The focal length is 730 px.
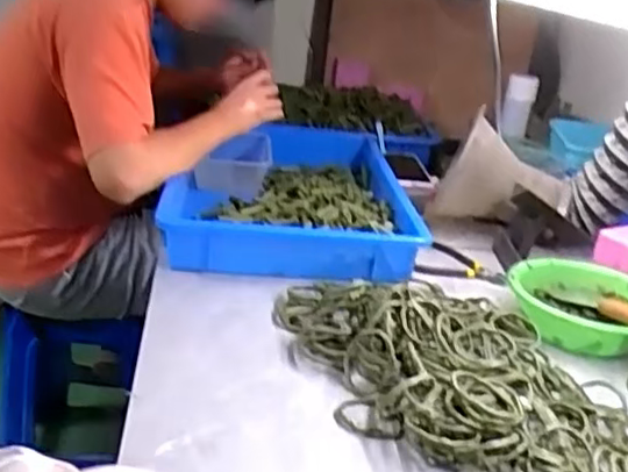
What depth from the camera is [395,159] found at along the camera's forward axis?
1504mm

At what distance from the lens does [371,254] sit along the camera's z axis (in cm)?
102.1

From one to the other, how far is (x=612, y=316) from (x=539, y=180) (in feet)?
1.236

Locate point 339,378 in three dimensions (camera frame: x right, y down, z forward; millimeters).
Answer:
(27, 154, 786)

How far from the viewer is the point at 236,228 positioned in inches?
38.97

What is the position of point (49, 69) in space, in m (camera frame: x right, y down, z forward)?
(-0.416, -0.261, 1.167)

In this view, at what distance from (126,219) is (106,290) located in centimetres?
13.2

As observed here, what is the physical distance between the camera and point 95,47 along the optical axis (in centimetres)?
113.2

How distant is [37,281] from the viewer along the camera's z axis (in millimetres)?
1291

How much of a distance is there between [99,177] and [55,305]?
31.6cm

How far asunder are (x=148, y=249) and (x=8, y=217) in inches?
9.66

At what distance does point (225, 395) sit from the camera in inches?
29.84

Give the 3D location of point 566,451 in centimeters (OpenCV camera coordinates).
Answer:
(22.5, 19.2, 64.6)

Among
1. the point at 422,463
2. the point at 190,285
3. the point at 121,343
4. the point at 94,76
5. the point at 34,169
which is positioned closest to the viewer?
the point at 422,463

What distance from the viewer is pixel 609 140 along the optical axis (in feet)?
3.683

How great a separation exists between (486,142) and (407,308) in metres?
0.421

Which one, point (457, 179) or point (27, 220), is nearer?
point (457, 179)

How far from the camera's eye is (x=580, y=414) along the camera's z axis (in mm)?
695

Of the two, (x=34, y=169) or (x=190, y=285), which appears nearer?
(x=190, y=285)

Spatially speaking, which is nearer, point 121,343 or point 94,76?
point 94,76

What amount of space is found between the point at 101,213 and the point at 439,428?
796 millimetres

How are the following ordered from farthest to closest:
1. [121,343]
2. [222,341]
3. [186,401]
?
1. [121,343]
2. [222,341]
3. [186,401]

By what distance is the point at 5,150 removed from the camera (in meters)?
1.287
